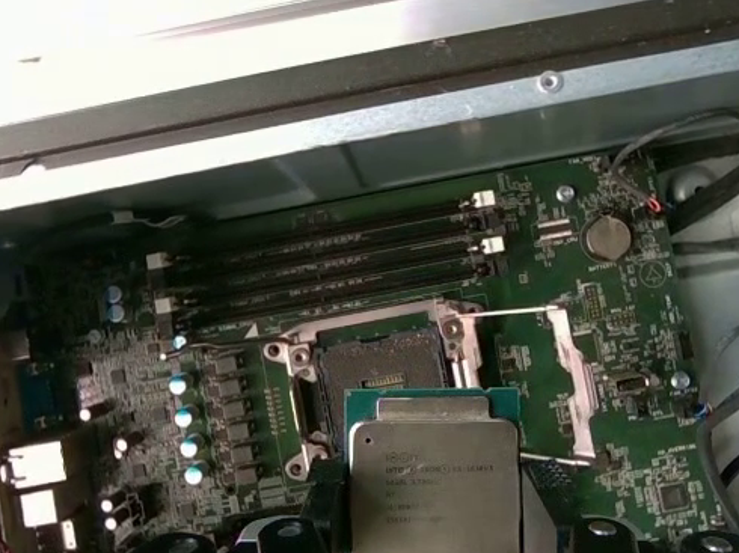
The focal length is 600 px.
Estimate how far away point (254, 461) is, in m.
0.274
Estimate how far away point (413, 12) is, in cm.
29.5
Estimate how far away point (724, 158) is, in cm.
29.2
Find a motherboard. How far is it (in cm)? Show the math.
Location: (208, 342)
Opposite edges: (97, 436), (685, 338)
Apparent size = sqrt((685 - 97)^2 + (436 - 338)^2) = 596 px
Actual size: about 27.7 cm
Depth = focal length * actual size / apparent size = 600 * 27.7 / 596 = 27.9 cm
